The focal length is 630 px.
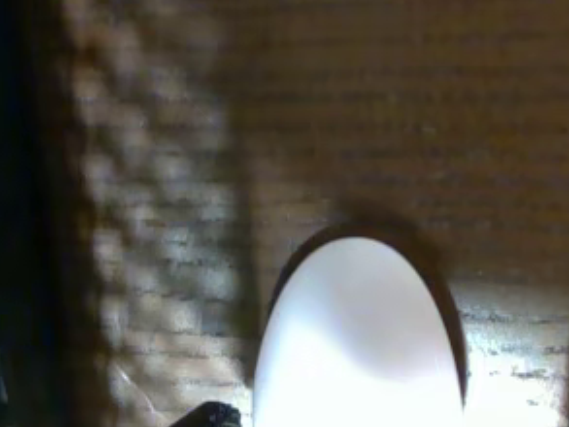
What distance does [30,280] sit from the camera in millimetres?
104

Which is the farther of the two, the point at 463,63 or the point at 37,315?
the point at 37,315

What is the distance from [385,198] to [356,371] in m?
0.027

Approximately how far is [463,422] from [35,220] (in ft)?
0.245

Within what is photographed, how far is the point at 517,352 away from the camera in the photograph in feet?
0.305

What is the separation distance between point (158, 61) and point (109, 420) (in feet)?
0.210

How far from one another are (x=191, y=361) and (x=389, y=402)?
0.035 meters

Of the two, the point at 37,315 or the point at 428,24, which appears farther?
the point at 37,315

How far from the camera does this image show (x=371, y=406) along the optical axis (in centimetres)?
9.6

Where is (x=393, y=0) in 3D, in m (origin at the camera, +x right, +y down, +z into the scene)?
(0.015, -0.028, 0.084)

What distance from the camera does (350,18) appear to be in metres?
0.086

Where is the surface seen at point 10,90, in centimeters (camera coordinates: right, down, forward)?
(-3.8, -1.7, 9.8)

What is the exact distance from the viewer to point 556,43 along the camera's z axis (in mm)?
79

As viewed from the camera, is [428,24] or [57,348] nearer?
[428,24]

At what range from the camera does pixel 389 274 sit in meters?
0.092

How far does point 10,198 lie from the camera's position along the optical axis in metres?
0.099

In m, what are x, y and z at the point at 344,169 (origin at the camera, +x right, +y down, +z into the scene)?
(0.009, -0.006, 0.092)

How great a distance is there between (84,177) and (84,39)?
21 millimetres

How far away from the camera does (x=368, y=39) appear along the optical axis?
86 millimetres

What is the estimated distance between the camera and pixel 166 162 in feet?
0.328
